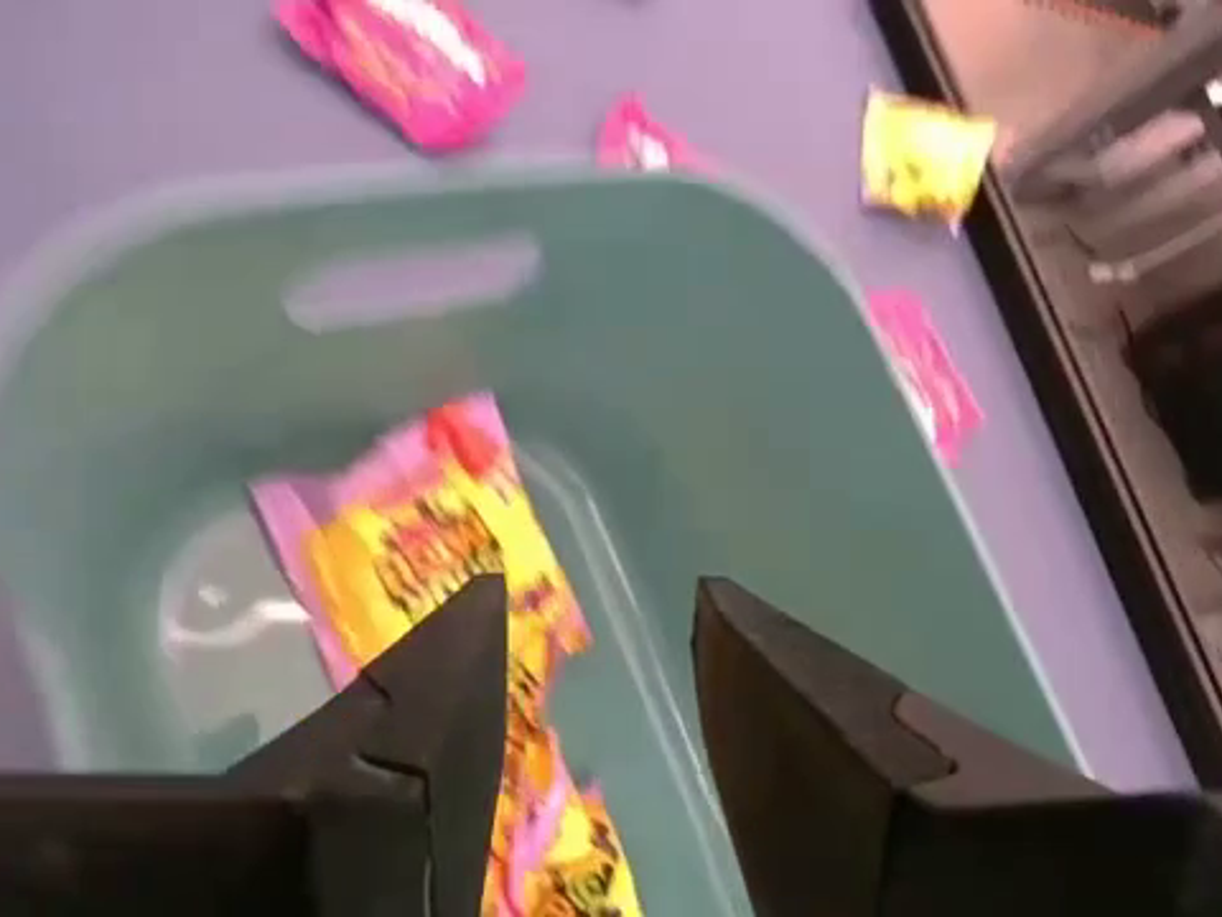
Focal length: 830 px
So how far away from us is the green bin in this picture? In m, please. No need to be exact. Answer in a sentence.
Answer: I'd estimate 0.23 metres.
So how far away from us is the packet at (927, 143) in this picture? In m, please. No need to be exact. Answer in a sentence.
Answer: I'd estimate 0.42 metres.
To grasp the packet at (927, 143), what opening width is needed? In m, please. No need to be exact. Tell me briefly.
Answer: 0.06 metres
